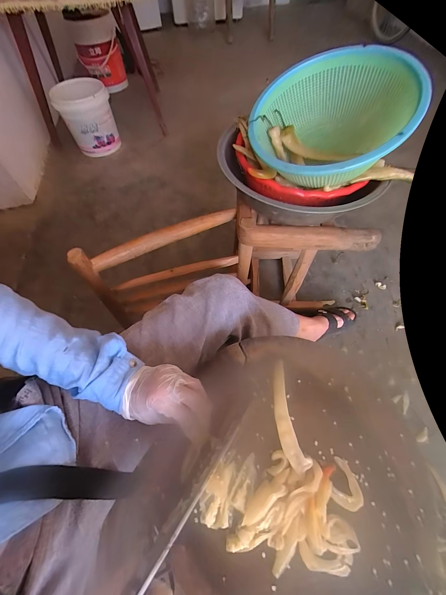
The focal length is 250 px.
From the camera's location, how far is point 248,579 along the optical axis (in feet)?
0.902

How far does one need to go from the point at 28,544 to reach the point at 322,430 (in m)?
0.354

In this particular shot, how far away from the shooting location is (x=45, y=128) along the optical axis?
1.170m

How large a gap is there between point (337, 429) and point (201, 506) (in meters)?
0.207

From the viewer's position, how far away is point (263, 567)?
0.916 feet

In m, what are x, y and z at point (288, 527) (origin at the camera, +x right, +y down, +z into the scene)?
(0.076, 0.270, 0.288)

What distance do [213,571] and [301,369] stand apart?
0.861ft

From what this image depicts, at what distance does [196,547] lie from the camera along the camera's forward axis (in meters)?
0.289

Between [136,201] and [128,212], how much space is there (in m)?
0.097

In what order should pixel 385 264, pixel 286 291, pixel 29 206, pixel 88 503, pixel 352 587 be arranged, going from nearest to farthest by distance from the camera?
pixel 352 587, pixel 88 503, pixel 286 291, pixel 385 264, pixel 29 206

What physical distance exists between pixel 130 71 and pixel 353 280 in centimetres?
191.6

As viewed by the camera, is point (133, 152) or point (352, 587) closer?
point (352, 587)

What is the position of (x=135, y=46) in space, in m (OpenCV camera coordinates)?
(-0.329, -0.943, 0.923)

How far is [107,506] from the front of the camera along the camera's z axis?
32.8 cm

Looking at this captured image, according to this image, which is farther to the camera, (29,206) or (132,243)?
(29,206)

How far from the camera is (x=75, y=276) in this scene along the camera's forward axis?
0.991 metres

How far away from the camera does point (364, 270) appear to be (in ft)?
3.051

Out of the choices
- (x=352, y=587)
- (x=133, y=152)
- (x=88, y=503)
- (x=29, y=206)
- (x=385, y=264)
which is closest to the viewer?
(x=352, y=587)

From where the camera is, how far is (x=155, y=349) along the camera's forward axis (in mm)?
401

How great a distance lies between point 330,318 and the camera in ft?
2.527

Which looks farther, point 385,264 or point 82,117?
point 82,117

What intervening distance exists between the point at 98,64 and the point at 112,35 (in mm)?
157

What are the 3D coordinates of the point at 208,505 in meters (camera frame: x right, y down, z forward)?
(-0.017, 0.257, 0.303)
